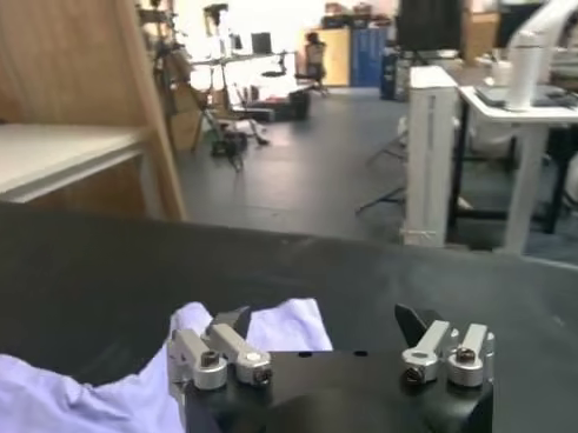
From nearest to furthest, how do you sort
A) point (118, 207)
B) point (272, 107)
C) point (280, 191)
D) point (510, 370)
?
point (510, 370) → point (118, 207) → point (280, 191) → point (272, 107)

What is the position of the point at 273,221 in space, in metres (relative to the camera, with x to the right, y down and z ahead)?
(-0.095, 0.033, 2.458)

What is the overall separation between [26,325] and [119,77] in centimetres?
127.8

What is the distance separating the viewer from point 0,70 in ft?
4.927

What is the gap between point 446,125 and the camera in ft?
3.289

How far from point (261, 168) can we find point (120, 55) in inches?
79.65

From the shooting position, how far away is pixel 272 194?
2843mm

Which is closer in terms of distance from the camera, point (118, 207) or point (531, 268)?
point (531, 268)

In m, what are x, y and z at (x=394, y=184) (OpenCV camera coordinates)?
(0.809, -0.247, 2.927)

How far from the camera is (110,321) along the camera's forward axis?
13.50 inches

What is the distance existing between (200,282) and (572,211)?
8.560 ft

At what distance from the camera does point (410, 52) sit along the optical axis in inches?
74.54

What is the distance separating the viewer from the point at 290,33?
4985 millimetres

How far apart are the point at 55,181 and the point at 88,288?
0.567 metres

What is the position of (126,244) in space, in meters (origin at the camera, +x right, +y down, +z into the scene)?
(-0.192, 0.033, 0.467)

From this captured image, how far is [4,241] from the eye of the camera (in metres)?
0.483

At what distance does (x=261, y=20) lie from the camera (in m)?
4.782

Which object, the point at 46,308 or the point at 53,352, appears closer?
the point at 53,352

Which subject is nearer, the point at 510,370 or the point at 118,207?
the point at 510,370

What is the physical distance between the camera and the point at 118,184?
1198 mm

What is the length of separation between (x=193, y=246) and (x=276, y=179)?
2713mm

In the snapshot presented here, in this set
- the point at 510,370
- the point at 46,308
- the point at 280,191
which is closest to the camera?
the point at 510,370

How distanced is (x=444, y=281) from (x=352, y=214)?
2134 millimetres
